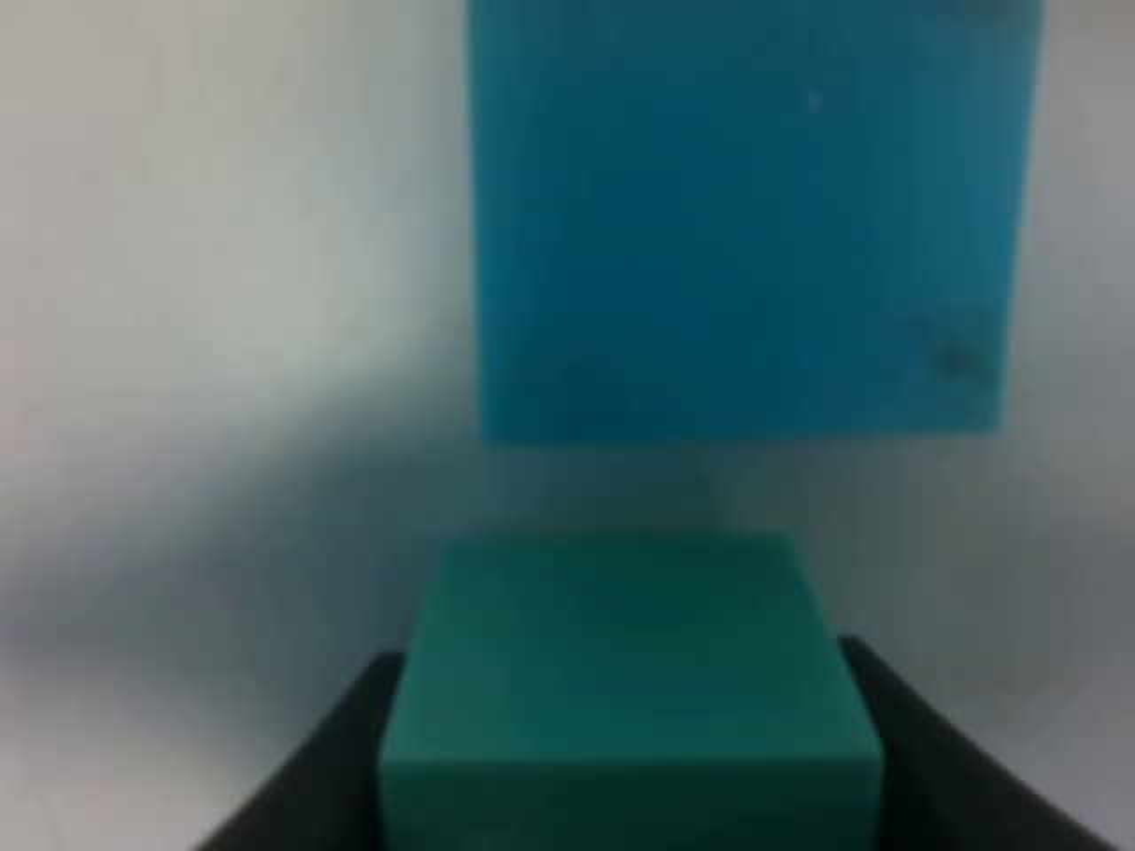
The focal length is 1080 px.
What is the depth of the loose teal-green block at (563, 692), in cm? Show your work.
Real span: about 4.0 cm
Opposite edges: (398, 692), (859, 692)
Apparent span = 859 - 398 = 461 px
Depth = focal length * real span / apparent span = 1080 * 4.0 / 461 = 9.4 cm
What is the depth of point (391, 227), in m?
0.12
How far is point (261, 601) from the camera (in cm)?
12.7
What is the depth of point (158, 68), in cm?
11.2
